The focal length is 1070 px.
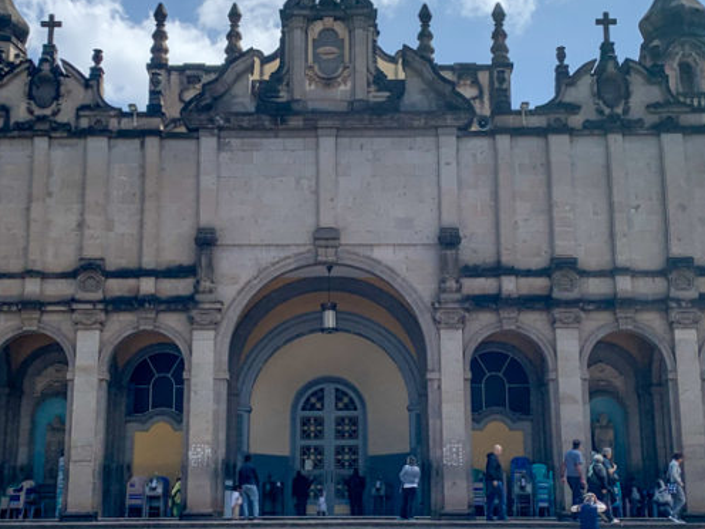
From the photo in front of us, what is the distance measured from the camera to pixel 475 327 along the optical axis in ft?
91.4

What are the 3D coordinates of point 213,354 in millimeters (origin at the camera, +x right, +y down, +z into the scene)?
(-3565, 2321, 27376)

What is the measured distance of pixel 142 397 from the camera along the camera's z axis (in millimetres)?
29753

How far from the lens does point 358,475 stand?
2695 cm

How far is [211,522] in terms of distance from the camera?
22.0 metres

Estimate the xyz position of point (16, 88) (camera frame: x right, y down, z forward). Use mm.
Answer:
(-9460, -4933, 30025)

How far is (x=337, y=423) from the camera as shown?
101ft

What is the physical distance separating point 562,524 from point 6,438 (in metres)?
15.4

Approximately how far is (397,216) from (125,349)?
8.23m

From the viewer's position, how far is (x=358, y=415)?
30948mm

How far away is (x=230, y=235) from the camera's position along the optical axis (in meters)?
28.3

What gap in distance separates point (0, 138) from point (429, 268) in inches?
483

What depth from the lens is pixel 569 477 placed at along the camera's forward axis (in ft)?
74.8

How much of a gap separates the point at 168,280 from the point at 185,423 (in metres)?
3.85

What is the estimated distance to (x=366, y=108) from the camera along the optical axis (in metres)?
29.2

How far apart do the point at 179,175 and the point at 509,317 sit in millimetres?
9571

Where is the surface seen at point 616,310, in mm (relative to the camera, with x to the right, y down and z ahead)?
(6797, 1206, 28035)

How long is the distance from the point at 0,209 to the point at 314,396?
33.7 feet
